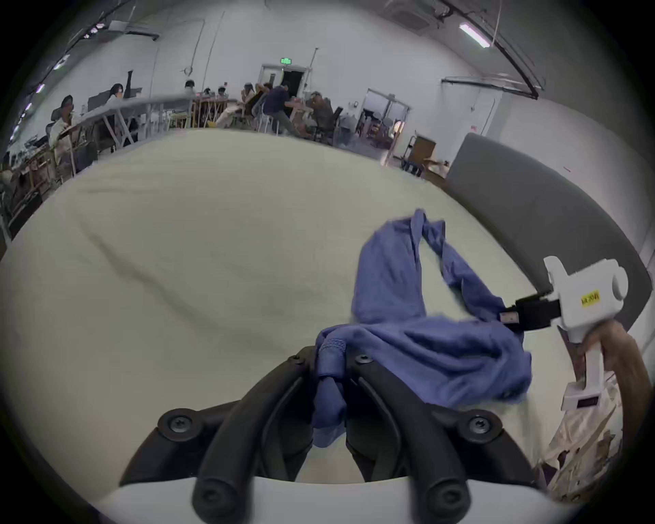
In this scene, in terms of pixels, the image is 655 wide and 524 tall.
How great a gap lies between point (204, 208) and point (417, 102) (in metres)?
7.859

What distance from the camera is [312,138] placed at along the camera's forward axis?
3.561 metres

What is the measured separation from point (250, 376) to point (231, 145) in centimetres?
79.2

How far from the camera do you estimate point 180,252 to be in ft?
0.664

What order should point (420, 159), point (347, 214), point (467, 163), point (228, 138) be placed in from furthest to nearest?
point (420, 159) → point (467, 163) → point (228, 138) → point (347, 214)

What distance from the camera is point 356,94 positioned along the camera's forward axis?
468.9 centimetres

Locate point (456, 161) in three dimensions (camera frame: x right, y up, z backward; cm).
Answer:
(90.5, 71.0, -105.5)

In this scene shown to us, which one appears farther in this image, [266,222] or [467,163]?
[467,163]

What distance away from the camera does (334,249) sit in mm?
296

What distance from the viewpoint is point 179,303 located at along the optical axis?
16.0cm

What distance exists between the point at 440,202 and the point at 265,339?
0.970 meters

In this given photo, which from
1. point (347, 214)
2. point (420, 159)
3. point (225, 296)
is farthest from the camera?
point (420, 159)

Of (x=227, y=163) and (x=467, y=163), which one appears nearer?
(x=227, y=163)

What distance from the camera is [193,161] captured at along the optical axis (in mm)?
417

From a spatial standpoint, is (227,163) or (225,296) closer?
(225,296)

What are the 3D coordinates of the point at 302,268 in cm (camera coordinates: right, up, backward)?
(-3.2, -0.8, -24.8)

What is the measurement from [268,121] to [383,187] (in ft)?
12.563

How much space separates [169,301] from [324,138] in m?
4.518

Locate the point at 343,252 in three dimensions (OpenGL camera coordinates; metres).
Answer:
(0.024, 0.015, -0.294)

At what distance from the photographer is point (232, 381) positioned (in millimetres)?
129

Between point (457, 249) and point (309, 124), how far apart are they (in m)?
4.044

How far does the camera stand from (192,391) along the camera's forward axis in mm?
110

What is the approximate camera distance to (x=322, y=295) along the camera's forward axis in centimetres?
22.5
